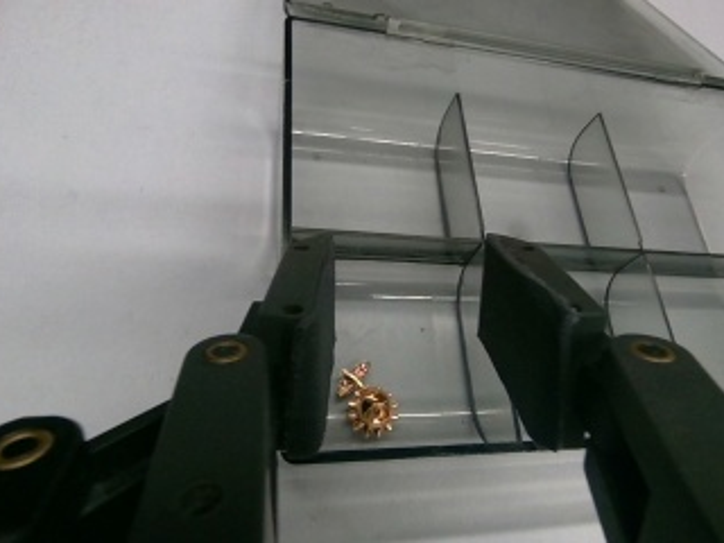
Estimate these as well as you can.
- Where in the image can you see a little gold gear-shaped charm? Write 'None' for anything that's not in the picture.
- column 369, row 408
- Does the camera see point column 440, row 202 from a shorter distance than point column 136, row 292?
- No
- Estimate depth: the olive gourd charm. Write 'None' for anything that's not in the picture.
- None
